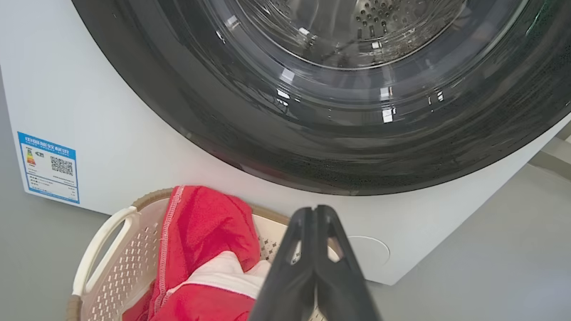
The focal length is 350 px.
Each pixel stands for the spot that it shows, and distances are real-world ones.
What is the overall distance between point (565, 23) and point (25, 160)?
0.565 meters

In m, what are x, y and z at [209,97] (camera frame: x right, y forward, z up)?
(-0.068, 0.320, 0.057)

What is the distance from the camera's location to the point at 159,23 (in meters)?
0.284

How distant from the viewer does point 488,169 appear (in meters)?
0.383

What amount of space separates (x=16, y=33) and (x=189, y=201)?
0.221 m

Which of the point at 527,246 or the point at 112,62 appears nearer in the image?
the point at 112,62

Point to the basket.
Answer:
(105, 246)

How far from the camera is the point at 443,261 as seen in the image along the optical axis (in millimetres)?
682

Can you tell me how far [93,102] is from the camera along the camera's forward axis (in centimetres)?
36.0

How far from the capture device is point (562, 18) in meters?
0.249

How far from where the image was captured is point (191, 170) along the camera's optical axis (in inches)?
16.34

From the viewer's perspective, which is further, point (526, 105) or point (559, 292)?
point (559, 292)

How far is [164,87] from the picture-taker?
31.4cm

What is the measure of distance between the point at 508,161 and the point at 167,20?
38.1 centimetres

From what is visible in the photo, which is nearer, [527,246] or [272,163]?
[272,163]

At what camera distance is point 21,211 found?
18.54 inches

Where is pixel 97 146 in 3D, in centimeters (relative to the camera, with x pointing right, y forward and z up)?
(-20.6, 40.1, 1.5)

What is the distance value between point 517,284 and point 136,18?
85.5cm
